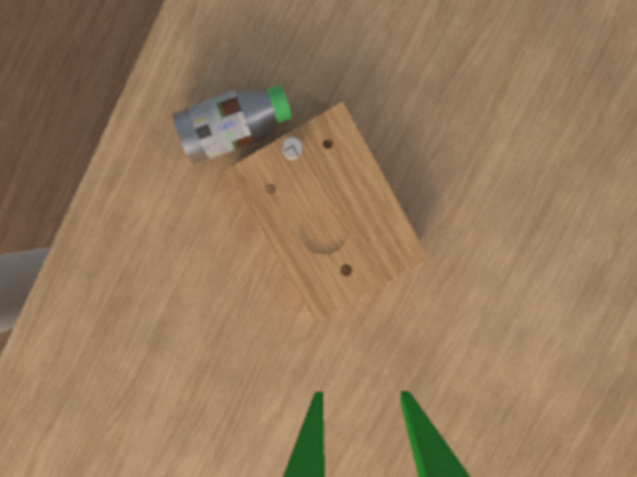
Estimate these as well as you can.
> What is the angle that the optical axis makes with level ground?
85 deg
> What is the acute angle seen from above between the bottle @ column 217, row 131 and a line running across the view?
20 deg
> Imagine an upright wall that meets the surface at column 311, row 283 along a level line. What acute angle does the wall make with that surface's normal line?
0 deg
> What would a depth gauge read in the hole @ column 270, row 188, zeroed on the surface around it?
0.4 cm
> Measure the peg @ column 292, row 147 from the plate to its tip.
1.8 cm
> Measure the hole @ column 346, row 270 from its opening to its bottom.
0.7 cm
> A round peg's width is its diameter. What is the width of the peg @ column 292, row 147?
1.6 cm
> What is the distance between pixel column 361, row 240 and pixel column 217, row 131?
15.2 cm
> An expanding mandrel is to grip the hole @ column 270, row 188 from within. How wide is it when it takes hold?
1.0 cm
